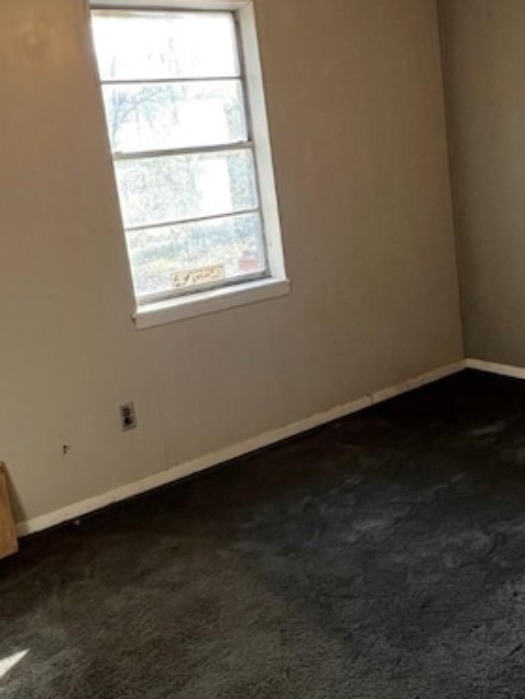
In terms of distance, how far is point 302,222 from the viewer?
3387 mm

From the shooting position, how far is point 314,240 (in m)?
3.45

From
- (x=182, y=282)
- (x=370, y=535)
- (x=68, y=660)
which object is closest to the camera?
(x=68, y=660)

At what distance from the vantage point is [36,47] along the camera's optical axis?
8.20 feet

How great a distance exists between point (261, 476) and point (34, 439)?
1.06 meters

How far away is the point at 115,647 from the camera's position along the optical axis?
2079 mm

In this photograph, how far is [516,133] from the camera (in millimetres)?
3599

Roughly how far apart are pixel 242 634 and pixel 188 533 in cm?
67

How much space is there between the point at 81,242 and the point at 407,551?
1795 mm

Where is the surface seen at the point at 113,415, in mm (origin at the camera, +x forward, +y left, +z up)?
(2944, 689, -280)

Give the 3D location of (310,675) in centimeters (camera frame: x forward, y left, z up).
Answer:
(189, -12, -89)

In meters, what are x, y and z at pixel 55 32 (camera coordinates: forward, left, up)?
(2.53, 0.88, 1.34)

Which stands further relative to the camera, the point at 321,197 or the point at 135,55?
the point at 321,197

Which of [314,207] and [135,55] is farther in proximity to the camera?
[314,207]

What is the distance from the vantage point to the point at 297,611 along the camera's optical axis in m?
2.17

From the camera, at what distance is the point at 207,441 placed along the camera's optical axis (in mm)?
3256

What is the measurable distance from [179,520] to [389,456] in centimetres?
106

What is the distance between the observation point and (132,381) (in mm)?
2973

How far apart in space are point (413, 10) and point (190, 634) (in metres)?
3.47

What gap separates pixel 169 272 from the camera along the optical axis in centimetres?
311

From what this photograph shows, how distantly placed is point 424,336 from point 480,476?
1.33 metres

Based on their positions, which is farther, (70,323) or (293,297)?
(293,297)

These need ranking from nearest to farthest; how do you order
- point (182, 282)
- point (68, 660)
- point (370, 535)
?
point (68, 660), point (370, 535), point (182, 282)
